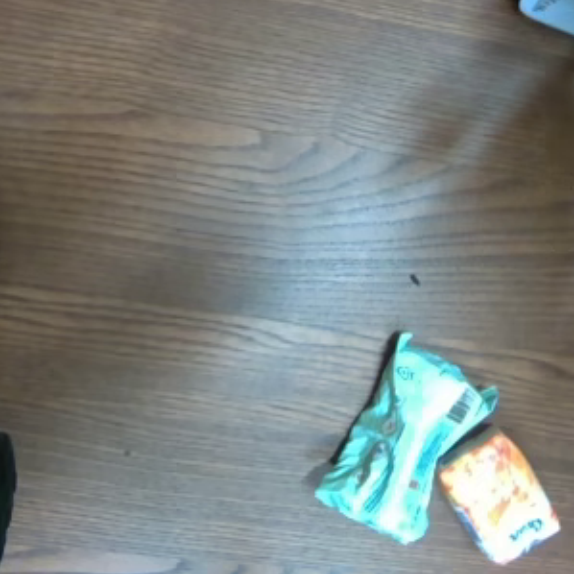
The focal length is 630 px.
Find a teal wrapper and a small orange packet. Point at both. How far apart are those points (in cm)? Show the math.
Teal wrapper: pixel (425, 409), depth: about 39.5 cm
Small orange packet: pixel (488, 482), depth: about 40.2 cm
Difference across the image: about 6.5 cm
Depth difference = 40.2 - 39.5 = 0.7 cm
Distance = sqrt(difference across the image^2 + depth difference^2) = sqrt(6.5^2 + 0.7^2) = 6.5 cm
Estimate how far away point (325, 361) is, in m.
0.42
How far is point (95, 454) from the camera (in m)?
0.40
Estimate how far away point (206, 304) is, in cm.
40.6
